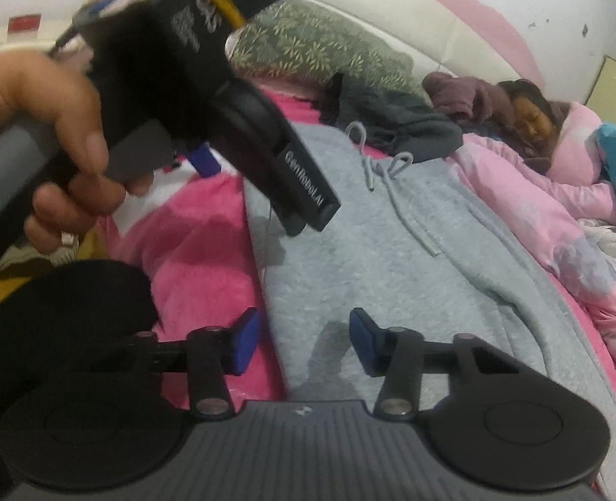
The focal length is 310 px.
camera to the point at x=369, y=36 distance pls
No need to be exact. Tell me briefly. Answer: Somewhere near 21 inches.
Along the viewing direction, how far away is the point at x=236, y=387? No need to be exact. Tell me briefly. Answer: Depth: 6 inches.
Checking: how far is the point at x=221, y=138 from my camera right now? No need to be exact. Tell me briefly. Answer: It's about 5 inches away.
distance from camera to the point at x=61, y=220? No need to be exact. Tell me briefly. Answer: 4 inches.
Which is the closer of the two, the point at x=167, y=278 or the point at x=400, y=158? Tell me briefly. Answer: Going with the point at x=167, y=278.
Please report the distance between the lens and the point at x=310, y=381. No need to be exact. Tell me briefly. Answer: The camera is 6 inches from the point at x=310, y=381.
From the point at x=167, y=278, how far is the point at x=221, y=138? No need to be exact. Tell me briefly. Answer: ~4 inches
